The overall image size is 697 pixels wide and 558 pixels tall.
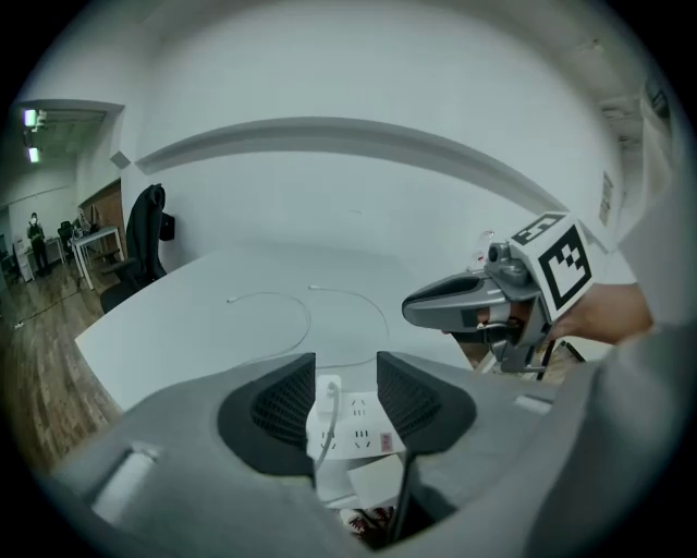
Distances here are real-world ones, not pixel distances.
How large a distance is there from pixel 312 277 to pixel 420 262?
2.630ft

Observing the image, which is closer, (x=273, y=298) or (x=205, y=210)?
(x=273, y=298)

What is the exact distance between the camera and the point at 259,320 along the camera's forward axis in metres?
0.374

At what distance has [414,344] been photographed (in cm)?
37.3

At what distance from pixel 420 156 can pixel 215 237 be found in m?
1.646

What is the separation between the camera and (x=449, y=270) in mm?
1097

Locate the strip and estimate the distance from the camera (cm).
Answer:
(366, 428), 18.6 cm

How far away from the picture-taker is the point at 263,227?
1078 millimetres

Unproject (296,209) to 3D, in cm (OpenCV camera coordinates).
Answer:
(-33.7, -44.3, 101.5)

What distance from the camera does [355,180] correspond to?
92.2 centimetres

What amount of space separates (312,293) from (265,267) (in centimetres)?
28.0

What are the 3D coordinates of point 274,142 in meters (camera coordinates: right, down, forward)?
(-0.477, -0.884, 0.846)

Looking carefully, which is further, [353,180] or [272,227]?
[272,227]

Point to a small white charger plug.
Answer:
(326, 392)

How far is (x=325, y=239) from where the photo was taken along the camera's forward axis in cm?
107.8

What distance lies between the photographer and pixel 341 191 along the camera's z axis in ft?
3.127

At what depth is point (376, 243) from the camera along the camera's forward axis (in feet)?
3.490

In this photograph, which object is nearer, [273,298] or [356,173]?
[273,298]

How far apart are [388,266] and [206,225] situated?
4.882 ft
